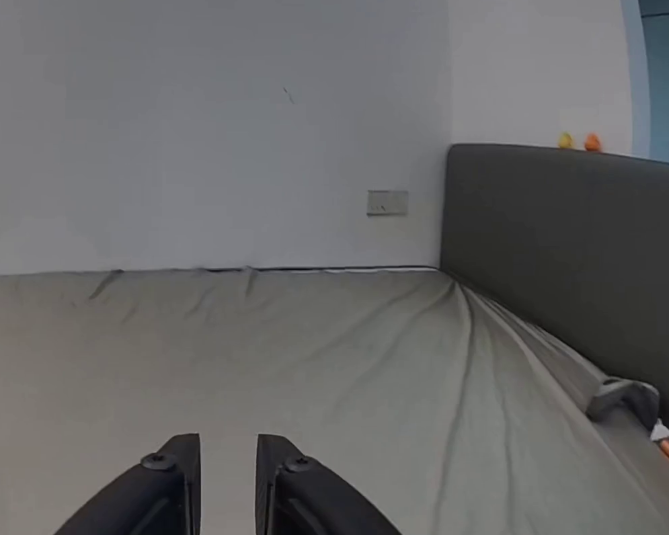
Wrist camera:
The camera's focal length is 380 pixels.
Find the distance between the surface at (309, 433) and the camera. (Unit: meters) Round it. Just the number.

0.61

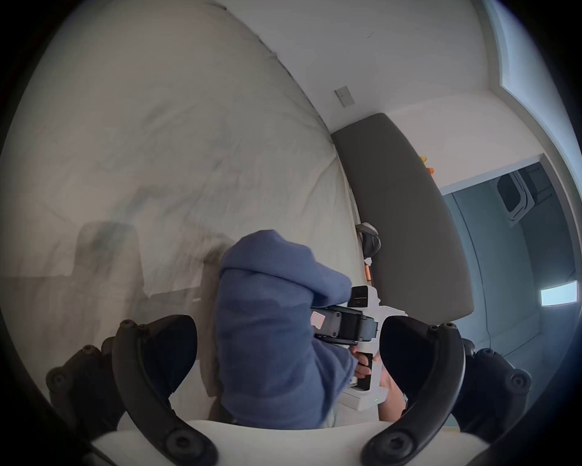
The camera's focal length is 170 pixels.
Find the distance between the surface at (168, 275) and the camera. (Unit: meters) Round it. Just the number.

0.10

